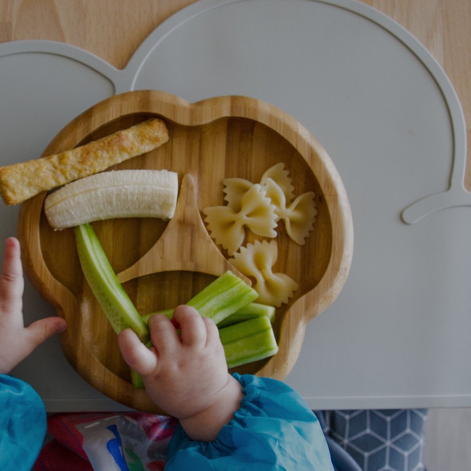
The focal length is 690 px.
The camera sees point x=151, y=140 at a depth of 40.1 centimeters.
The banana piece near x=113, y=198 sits 39.2 centimeters from the camera.
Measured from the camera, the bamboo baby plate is 39.9 centimeters away.
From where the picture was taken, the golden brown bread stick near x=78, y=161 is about 39.5 centimeters away.
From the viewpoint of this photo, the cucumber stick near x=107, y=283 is 38.9 centimeters away.
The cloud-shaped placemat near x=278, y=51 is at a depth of 44.9 centimeters.
